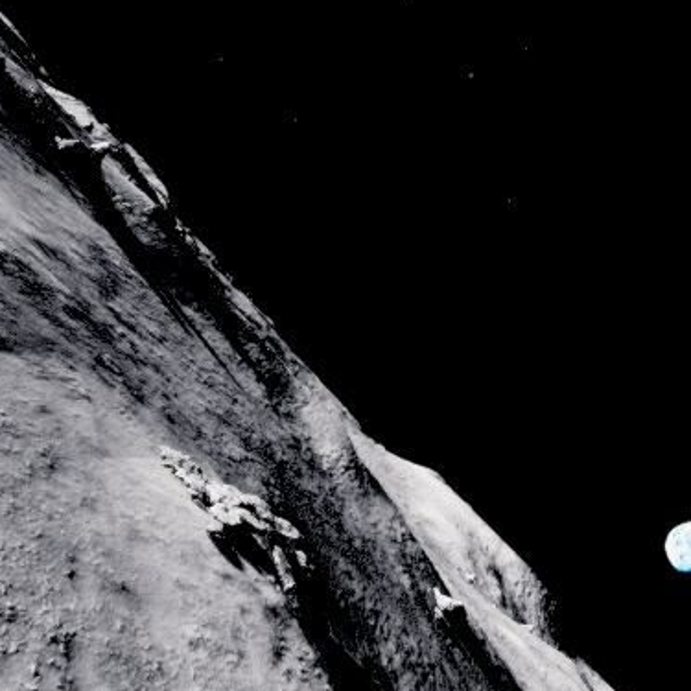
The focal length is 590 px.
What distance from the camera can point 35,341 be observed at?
15.3 meters

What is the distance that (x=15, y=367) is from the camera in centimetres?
1284

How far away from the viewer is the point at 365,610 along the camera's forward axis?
4331 cm

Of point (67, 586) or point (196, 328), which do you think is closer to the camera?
point (67, 586)

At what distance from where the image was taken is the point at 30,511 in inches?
375

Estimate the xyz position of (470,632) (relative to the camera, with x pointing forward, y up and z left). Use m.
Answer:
(72.69, -31.03, -12.78)

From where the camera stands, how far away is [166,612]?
11.0 meters

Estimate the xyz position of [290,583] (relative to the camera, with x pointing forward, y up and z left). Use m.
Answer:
(16.23, -6.09, 1.61)

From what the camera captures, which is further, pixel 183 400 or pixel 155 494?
pixel 183 400

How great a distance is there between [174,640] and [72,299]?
16968 mm

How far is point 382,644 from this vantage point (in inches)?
1652

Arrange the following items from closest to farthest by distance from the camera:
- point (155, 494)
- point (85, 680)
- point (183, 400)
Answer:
point (85, 680)
point (155, 494)
point (183, 400)

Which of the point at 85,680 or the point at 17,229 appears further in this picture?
the point at 17,229

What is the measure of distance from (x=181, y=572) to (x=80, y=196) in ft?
148

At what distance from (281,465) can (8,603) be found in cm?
4009

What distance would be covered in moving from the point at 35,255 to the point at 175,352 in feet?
57.3

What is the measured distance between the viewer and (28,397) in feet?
40.3

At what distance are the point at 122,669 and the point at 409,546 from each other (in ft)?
208

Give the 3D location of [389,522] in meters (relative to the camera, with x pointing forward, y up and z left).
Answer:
(69.81, -19.06, -4.09)

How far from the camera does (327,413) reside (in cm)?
7821

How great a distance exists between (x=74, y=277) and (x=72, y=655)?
2354cm

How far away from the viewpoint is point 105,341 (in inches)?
931

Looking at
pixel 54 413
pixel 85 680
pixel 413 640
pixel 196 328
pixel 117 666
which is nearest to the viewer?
pixel 85 680
